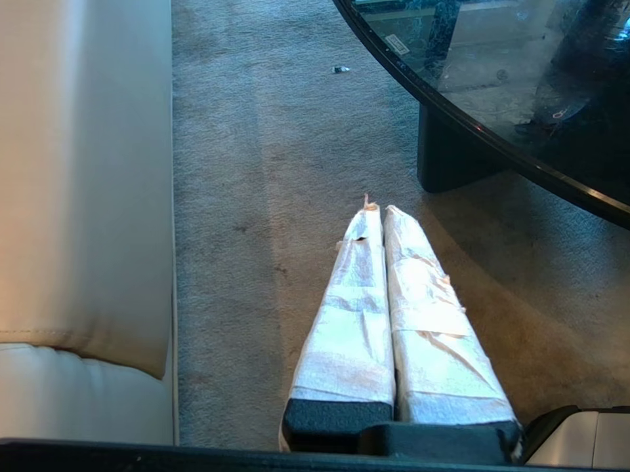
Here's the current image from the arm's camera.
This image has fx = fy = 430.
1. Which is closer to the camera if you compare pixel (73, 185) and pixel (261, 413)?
pixel (73, 185)
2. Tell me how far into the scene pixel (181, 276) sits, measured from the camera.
76.3 centimeters
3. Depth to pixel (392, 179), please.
83.2 centimeters
